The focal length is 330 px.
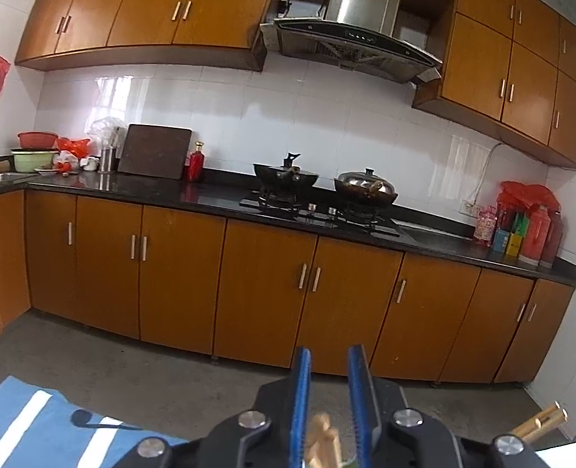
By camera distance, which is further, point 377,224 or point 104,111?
point 104,111

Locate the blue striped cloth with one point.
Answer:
[23,462]

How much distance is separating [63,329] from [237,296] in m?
1.030

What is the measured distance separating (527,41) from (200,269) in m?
2.096

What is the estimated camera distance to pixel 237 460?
0.060 meters

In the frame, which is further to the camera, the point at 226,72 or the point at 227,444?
the point at 226,72

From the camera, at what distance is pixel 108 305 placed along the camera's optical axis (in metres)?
1.417

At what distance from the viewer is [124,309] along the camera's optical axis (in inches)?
55.88

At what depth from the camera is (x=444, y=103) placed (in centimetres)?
145.1

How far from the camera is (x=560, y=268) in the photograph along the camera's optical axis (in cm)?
149.2

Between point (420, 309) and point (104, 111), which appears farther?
point (104, 111)

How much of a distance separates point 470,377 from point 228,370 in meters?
1.293

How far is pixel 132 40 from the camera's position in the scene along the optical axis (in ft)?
4.384

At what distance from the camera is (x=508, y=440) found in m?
0.055

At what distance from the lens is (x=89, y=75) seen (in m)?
1.718

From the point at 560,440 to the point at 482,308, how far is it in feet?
3.084

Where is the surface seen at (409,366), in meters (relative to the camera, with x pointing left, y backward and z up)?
(-0.597, -1.465, -0.652)

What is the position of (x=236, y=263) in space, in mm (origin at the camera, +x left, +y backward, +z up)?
(215, -1358, -118)
